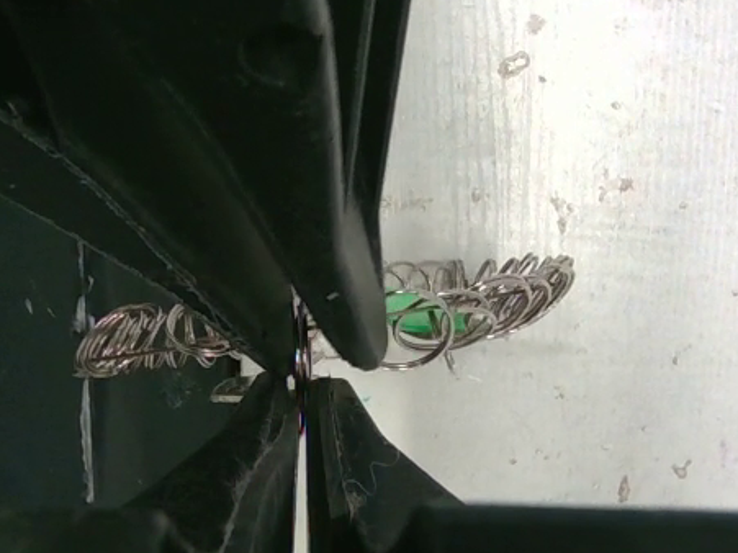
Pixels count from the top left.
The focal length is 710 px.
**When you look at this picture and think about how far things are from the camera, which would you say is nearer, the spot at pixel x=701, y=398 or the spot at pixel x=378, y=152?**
The spot at pixel x=378, y=152 is the nearer one.

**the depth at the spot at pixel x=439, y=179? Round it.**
0.28 m or so.

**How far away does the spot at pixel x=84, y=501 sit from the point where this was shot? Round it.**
Maybe 0.30 m.

